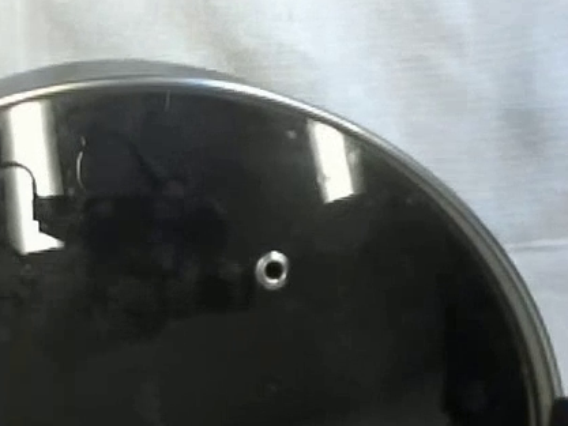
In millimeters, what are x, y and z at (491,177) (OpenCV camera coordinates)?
(76, -12, 408)

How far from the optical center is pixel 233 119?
257 millimetres

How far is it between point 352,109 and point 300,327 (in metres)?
0.14

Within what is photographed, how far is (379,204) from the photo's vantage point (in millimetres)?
268

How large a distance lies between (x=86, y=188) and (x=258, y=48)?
0.14 meters

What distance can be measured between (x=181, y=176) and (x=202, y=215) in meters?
0.01

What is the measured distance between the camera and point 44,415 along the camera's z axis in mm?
262

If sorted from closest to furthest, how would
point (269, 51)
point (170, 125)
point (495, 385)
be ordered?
1. point (170, 125)
2. point (495, 385)
3. point (269, 51)

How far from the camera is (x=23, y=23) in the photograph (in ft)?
1.17

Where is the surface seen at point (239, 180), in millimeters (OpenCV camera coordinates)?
(-12, -8, 260)

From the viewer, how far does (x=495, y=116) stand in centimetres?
40.2

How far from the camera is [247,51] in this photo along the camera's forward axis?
1.234ft

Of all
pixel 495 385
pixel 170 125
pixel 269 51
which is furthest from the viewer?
pixel 269 51

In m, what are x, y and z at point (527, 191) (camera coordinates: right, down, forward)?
(0.090, -0.007, 0.413)

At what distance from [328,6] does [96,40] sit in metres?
0.08

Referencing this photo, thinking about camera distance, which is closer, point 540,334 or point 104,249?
point 104,249

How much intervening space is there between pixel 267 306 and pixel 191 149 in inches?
1.81

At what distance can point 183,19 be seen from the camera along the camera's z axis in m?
0.37

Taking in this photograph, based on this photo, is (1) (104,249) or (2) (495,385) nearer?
(1) (104,249)

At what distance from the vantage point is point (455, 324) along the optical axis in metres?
0.28

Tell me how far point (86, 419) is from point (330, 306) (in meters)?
0.07

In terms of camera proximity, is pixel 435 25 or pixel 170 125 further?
pixel 435 25

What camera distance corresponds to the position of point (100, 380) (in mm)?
262
